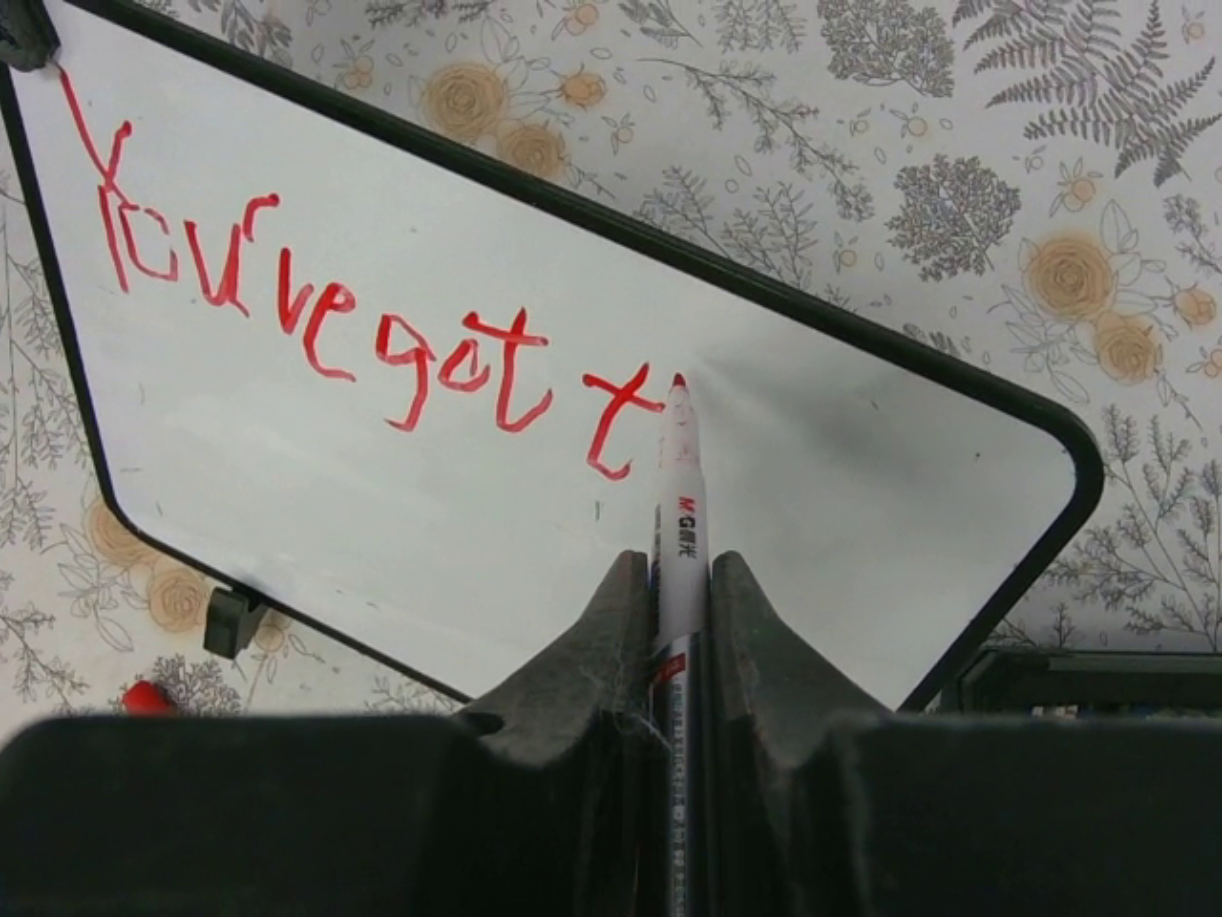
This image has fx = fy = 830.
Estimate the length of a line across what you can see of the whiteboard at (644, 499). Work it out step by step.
Actual size ≈ 30.0 cm
Opposite edges: (38, 238), (978, 643)
Size in the image = √((978 - 38)² + (643 - 238)²) = 1024 px
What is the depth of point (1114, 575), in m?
0.352
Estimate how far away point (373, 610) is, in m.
0.305
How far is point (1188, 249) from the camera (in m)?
0.372
